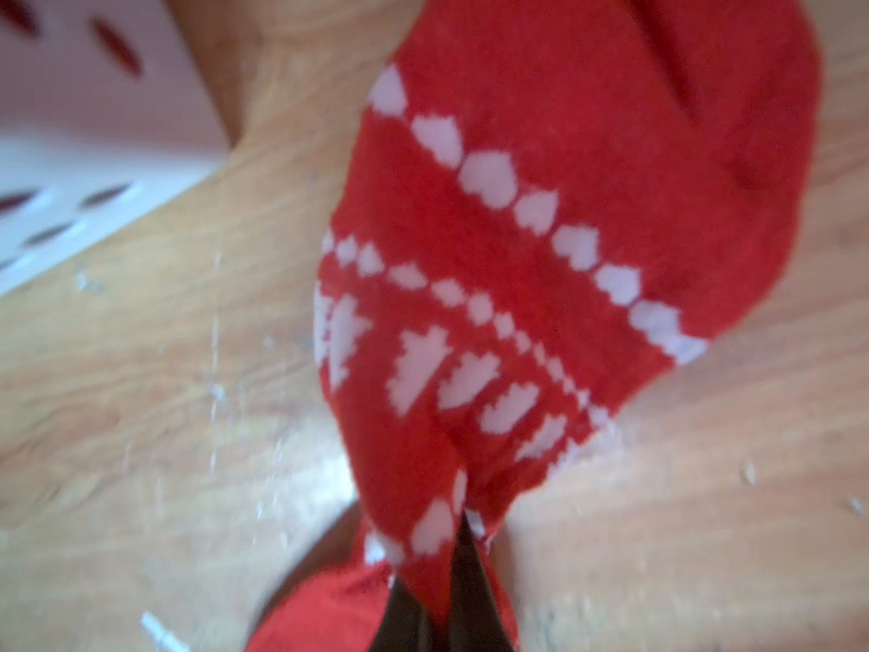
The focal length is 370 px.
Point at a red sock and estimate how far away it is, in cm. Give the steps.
Pixel: (562, 232)
Edges: (379, 78), (672, 367)
Apparent size = √((672 − 379)² + (367 − 78)²) = 412 px
Real size ≈ 8.6 cm
Distance from the camera = focal length × real size / apparent size = 370 × 8.6 / 412 = 7.7 cm
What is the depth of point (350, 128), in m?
0.080
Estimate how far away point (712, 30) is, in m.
0.066
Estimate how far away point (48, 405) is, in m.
0.110
